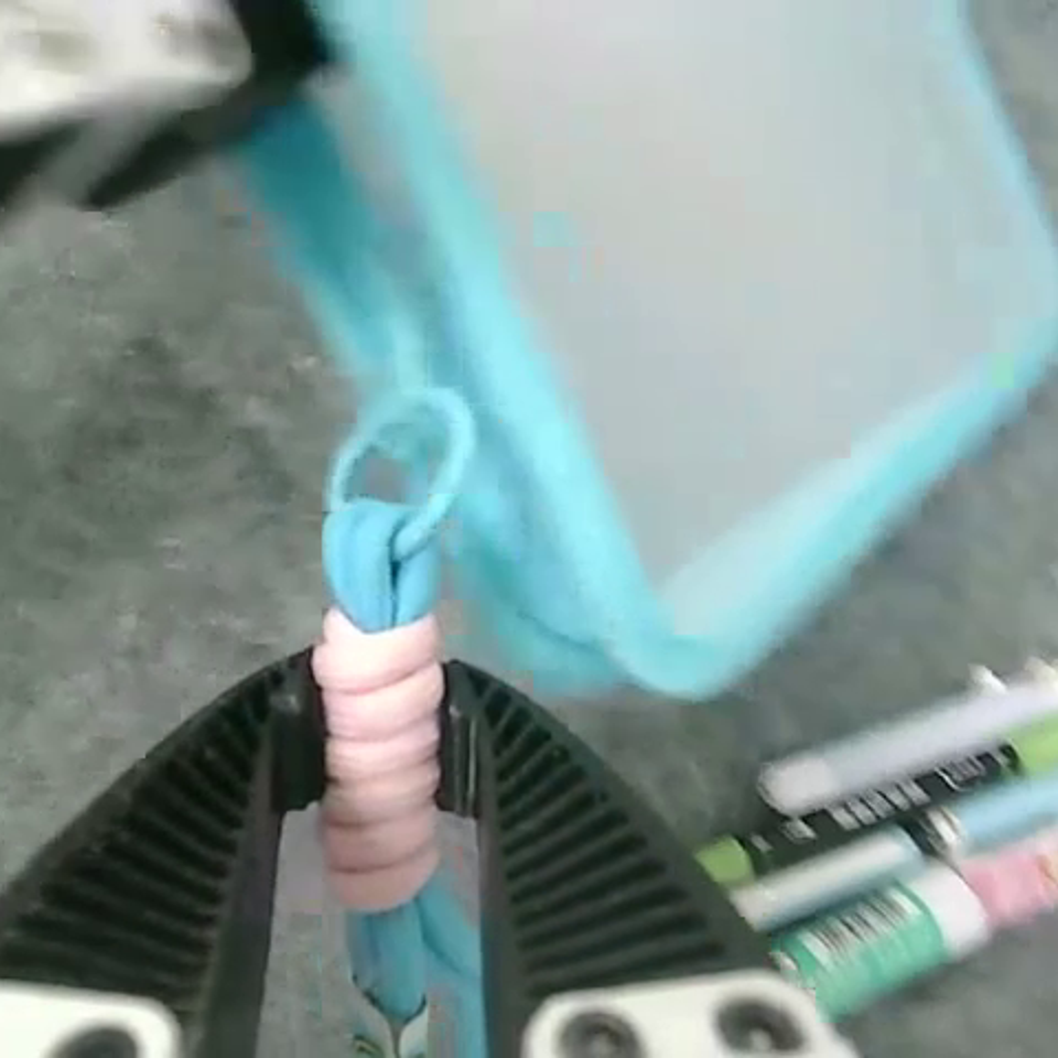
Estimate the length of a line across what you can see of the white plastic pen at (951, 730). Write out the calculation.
True span ≈ 1.4 cm
Edge pixels: (941, 702), (960, 754)
Span in the image = √((960 − 941)² + (754 − 702)²) = 55 px
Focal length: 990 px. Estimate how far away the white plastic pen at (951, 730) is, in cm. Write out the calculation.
Distance from the camera = focal length × true span ÷ span in the image = 990 × 1.4 ÷ 55 = 25.2 cm
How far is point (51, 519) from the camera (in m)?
0.226
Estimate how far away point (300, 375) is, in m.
0.240
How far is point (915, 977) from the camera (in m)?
0.252
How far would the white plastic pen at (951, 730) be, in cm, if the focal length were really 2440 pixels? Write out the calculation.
Distance from the camera = focal length × true span ÷ span in the image = 2440 × 1.4 ÷ 55 = 62.1 cm
